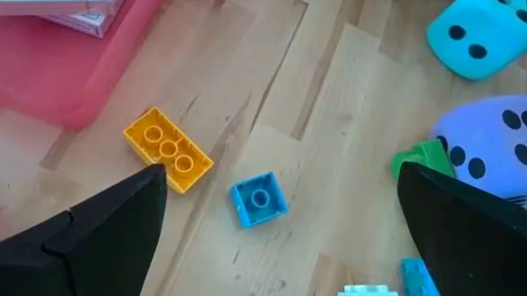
Facing the camera, which way do I nudge the small blue brick at <257, 196> so it gets nearer the soft teal die at <494, 20>, my right or left? Left.
If this image were spun half a turn, would the gripper appear right of the soft teal die at <494, 20>? Yes.
For a person standing opposite the camera and facing it, which side of the soft purple die at <504, 136> is the small blue brick at <257, 196> on from their point of view, right or left? Right.
